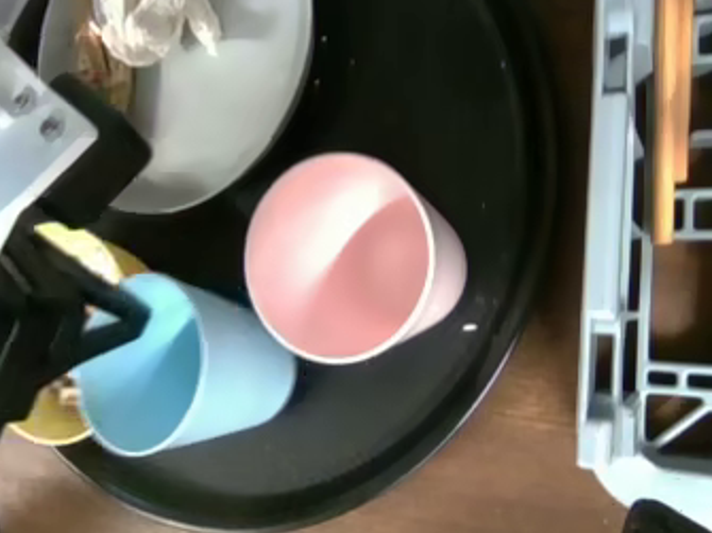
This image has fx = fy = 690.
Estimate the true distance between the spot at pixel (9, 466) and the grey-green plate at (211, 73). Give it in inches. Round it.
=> 11 inches
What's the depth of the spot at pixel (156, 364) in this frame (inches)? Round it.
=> 12 inches
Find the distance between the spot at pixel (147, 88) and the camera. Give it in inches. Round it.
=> 16 inches
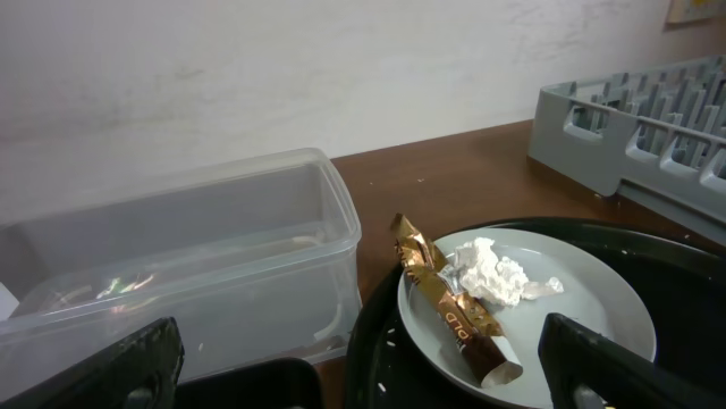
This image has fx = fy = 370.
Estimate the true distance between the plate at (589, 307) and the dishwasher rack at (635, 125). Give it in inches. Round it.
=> 9 inches
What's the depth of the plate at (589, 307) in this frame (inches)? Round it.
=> 12 inches
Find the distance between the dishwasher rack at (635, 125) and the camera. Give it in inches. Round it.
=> 16 inches
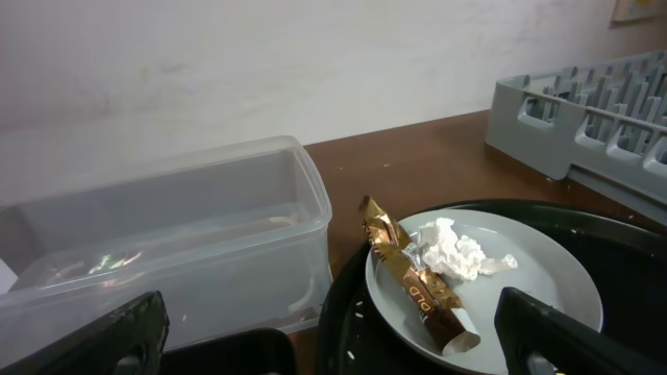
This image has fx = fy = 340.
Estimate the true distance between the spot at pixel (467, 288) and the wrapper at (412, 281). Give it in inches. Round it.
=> 2 inches
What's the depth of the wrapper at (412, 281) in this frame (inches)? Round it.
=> 12 inches
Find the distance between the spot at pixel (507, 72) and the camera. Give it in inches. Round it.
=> 28 inches
